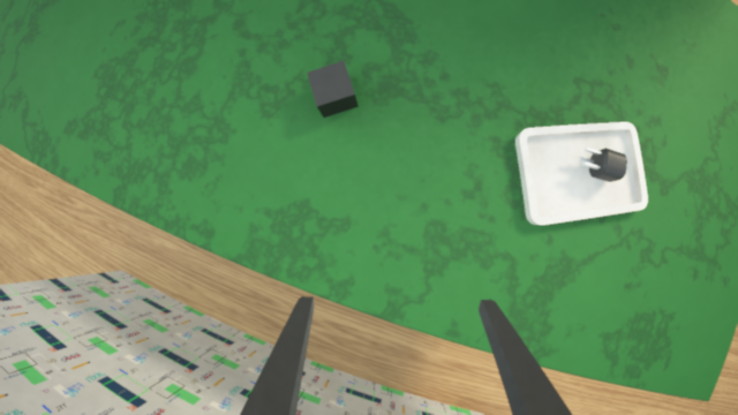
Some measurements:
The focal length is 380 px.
For pointing at the cube, the required shift in the wrist image is up.
The distance separating the tray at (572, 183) from the fingertips is twenty-seven centimetres.
The lateral shift required before the jaws line up with the cube is four centimetres to the left.
